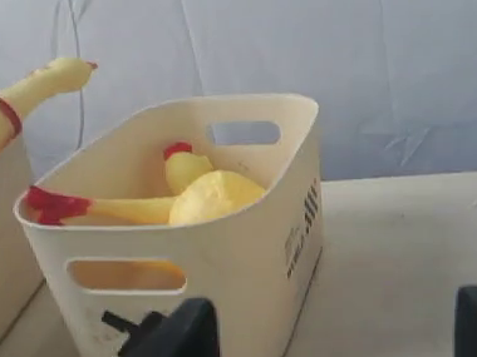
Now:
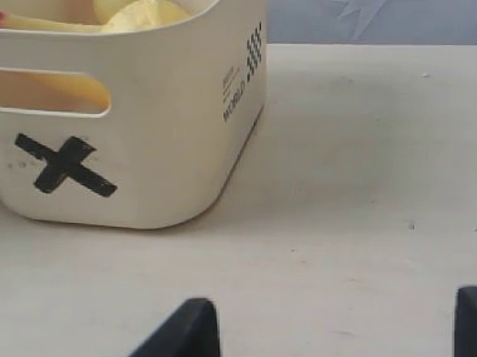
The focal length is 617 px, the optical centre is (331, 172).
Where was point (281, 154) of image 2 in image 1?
[342, 301]
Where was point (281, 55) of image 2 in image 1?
[335, 194]
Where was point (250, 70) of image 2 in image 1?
[308, 223]
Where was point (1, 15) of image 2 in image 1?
[88, 202]
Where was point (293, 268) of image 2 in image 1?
out of view
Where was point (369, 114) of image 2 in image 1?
[424, 251]
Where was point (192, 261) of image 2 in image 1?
out of view
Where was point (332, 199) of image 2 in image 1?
[394, 348]
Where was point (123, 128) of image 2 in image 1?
hidden
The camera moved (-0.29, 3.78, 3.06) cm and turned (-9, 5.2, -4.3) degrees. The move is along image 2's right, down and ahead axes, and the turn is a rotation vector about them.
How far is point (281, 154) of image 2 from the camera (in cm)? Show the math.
In image 1: (342, 301)
Lens distortion: small
Without the rotation = (342, 301) rotated by (9, -5.2, 4.3) degrees = (280, 201)
Parallax in y = 201 - 154 = 47 px
Pixels from centre = 201 - 172 = 29 px
Depth = (focal length × move down - pixels from centre × move ahead) / parallax = (617 × 3.78 - 29 × 3.06) / 47 = (2332.26 - 88.74) / 47 = 2243.52 / 47 = 47.7 cm
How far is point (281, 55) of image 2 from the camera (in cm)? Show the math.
In image 1: (335, 194)
Lens distortion: small
Without the rotation = (335, 194) rotated by (9, -5.2, 4.3) degrees = (281, 95)
Parallax in y = 95 - 55 = 40 px
Pixels from centre = 95 - 172 = -77 px
Depth = (focal length × move down - pixels from centre × move ahead) / parallax = (617 × 3.78 - (-77) × 3.06) / 40 = (2332.26 - (-235.62)) / 40 = 2567.88 / 40 = 64.2 cm
